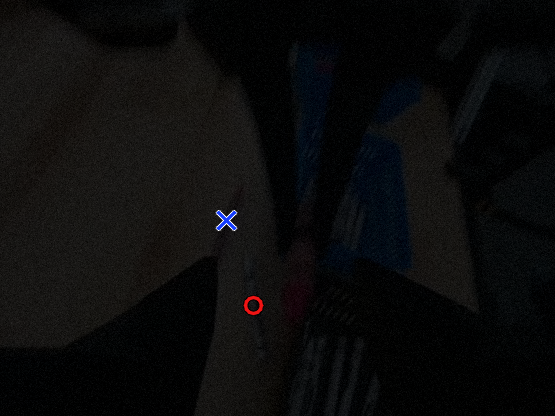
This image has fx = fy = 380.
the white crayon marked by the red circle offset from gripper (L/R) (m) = 0.010 to the left
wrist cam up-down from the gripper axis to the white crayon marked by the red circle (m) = 0.128 down
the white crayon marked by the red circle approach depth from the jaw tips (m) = 0.175
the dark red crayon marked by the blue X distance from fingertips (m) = 0.251
